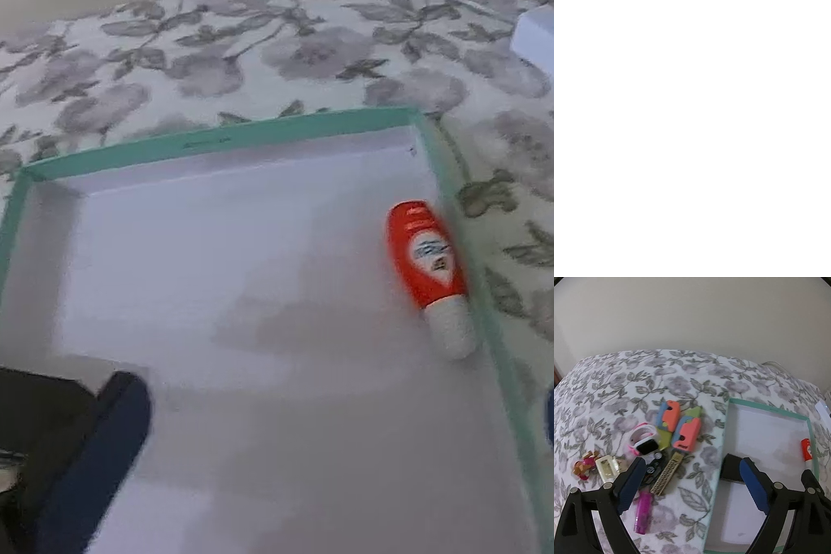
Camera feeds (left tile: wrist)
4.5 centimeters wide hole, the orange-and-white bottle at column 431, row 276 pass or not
yes
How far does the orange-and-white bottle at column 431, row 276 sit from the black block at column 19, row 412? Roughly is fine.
18 centimeters
